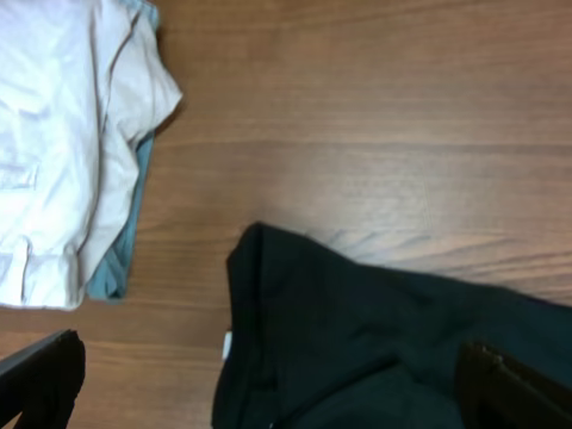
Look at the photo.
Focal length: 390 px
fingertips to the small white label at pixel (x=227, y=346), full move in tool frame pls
Left 44 mm; down 215 mm; forward 218 mm.

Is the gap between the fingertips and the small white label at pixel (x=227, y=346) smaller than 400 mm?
Yep.

